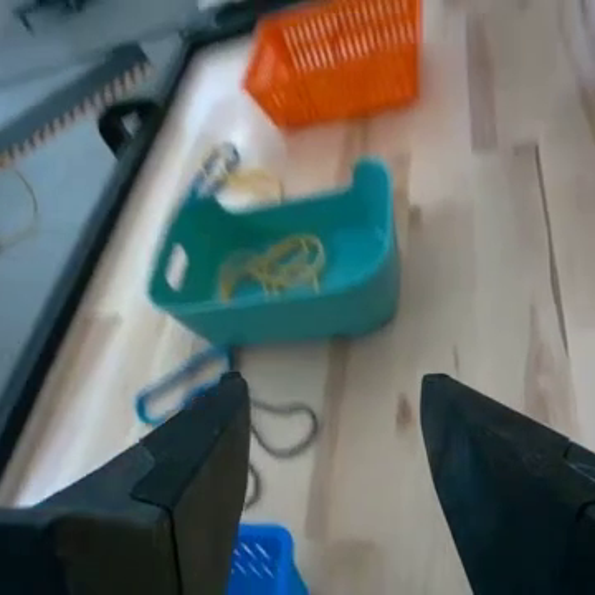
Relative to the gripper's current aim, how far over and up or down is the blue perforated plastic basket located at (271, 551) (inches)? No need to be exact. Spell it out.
one inch left and five inches down
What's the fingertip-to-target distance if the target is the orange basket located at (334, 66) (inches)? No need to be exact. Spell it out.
fifteen inches
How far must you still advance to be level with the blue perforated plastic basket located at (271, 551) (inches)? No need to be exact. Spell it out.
three inches
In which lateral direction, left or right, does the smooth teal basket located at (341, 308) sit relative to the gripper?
right
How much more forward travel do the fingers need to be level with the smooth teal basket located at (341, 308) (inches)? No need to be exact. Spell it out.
seven inches
